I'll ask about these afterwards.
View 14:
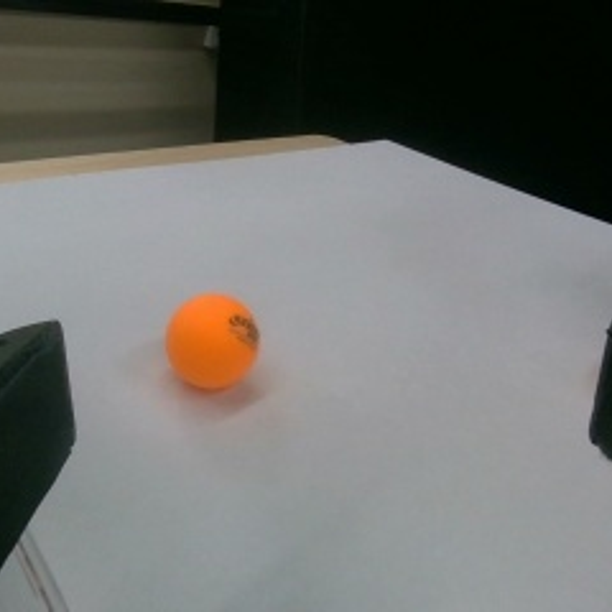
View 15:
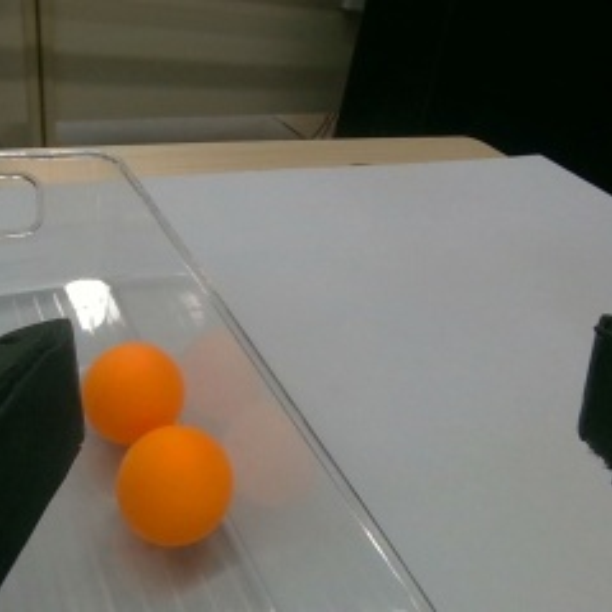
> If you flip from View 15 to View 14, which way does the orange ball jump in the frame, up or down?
Up
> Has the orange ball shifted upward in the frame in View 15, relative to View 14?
No
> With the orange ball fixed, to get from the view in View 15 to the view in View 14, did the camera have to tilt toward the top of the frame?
No
